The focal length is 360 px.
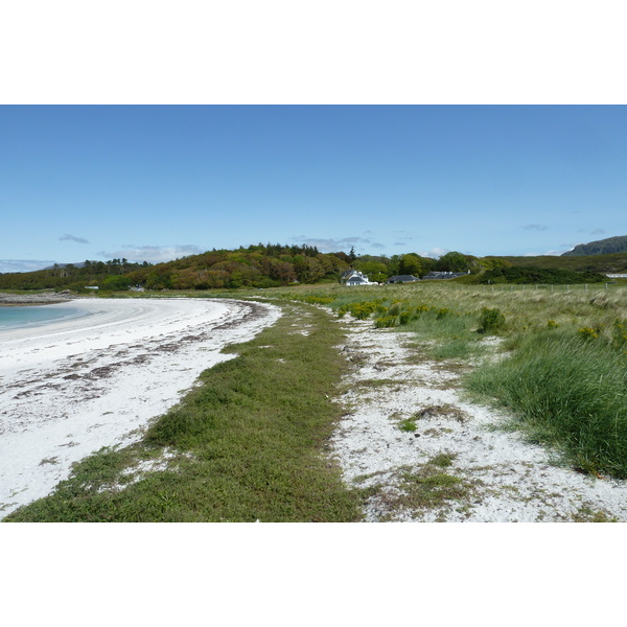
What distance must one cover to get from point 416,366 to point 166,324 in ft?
60.2

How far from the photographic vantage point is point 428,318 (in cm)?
1445

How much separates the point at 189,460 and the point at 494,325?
10.5m

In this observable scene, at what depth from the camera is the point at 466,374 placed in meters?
7.22

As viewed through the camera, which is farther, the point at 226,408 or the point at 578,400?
the point at 226,408

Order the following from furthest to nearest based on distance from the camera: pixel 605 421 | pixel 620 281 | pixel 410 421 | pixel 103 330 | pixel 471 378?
pixel 620 281, pixel 103 330, pixel 471 378, pixel 410 421, pixel 605 421

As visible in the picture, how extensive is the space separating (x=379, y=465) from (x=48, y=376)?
9.05 metres

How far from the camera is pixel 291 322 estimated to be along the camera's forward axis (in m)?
19.3

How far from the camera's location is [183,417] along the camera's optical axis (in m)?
5.36

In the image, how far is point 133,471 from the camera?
13.8ft

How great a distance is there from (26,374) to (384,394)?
937cm

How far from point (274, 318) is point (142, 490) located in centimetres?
1899

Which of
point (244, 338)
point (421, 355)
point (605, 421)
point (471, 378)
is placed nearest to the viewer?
point (605, 421)

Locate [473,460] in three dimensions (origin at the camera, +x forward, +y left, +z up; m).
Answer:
(4.09, -1.80, -1.65)

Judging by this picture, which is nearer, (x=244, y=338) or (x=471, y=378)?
(x=471, y=378)

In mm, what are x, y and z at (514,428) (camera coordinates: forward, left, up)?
(4684, -2586, -1484)

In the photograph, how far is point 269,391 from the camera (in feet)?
22.2

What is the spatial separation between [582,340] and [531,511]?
19.9ft

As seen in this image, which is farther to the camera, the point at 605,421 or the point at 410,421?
the point at 410,421

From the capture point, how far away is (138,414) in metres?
6.18

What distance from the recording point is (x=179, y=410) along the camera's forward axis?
232 inches

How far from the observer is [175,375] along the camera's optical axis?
8766 mm

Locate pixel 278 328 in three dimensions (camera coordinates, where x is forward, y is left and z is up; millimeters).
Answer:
(16531, 1588, -687)
